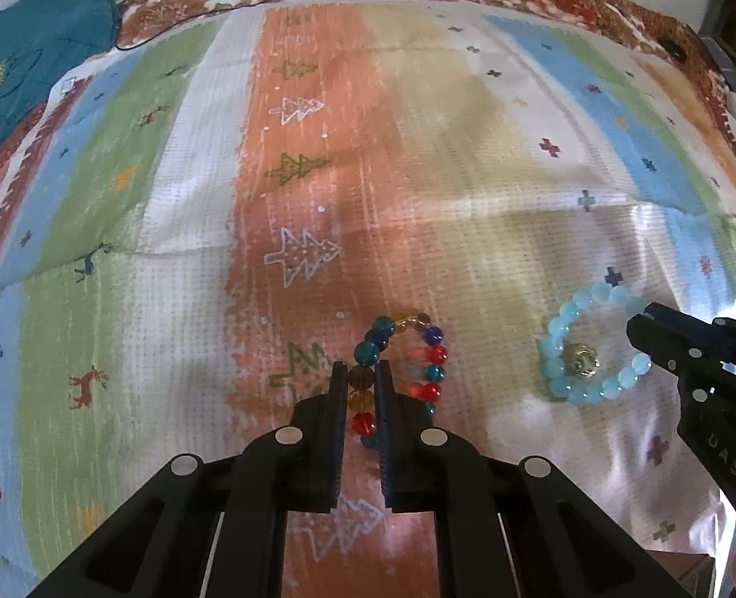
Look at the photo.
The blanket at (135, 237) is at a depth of 6.9 in.
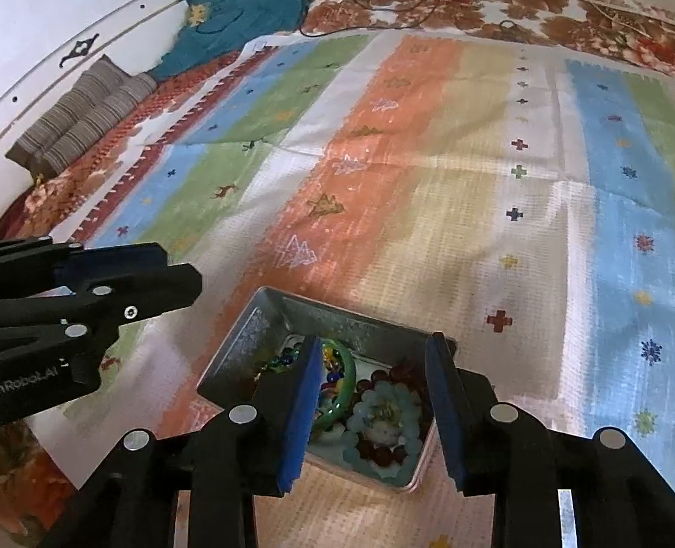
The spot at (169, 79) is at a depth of 29.6 in.
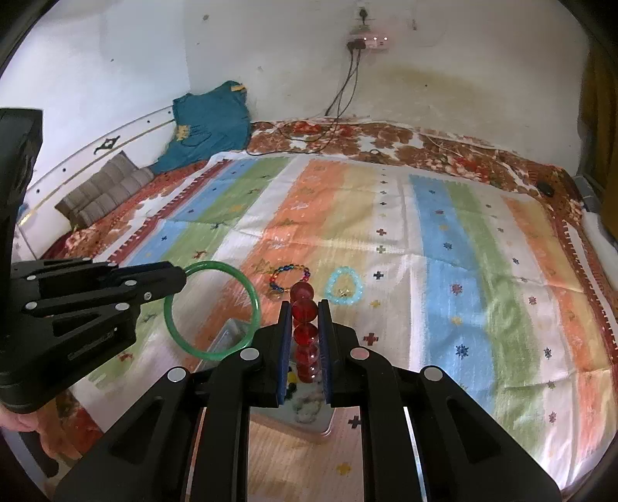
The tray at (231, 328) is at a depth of 10.0 in.
